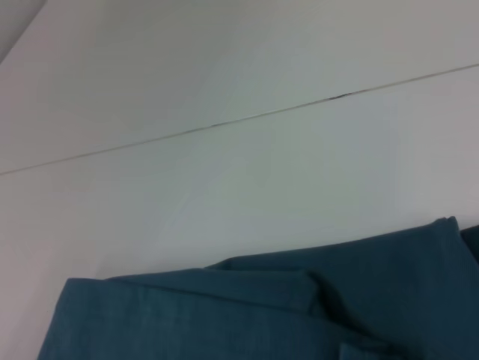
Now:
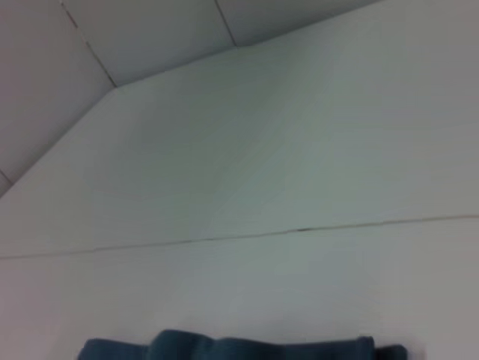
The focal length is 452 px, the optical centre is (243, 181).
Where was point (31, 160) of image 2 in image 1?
out of view
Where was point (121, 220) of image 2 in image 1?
[103, 119]
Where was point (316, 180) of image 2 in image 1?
[343, 35]
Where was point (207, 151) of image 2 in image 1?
[194, 24]
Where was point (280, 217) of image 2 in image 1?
[302, 88]
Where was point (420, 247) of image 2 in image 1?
out of view
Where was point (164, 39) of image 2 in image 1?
out of view
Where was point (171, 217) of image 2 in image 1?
[163, 107]
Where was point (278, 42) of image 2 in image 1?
out of view
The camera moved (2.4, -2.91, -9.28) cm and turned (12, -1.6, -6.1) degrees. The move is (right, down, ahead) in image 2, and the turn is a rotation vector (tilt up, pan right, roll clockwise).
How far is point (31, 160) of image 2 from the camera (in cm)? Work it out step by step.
Match in image 1: out of view, so can't triangulate
Estimated depth ≈ 101.2 cm
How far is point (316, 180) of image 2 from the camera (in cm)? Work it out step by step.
Match in image 1: (343, 35)
Lens distortion: small
With the camera's turn undone = (343, 35) rotated by (-12, 1.6, 6.1) degrees = (361, 145)
Shift in x = 361 - 316 = 45 px
Pixels from centre = 361 - 243 = 118 px
Depth = (focal length * move right - pixels from centre * move ahead) / shift = (452 * 2.4 - 118 * (-9.28)) / 45 = (1084.8 - (-1095.04)) / 45 = 2179.84 / 45 = 48.4 cm
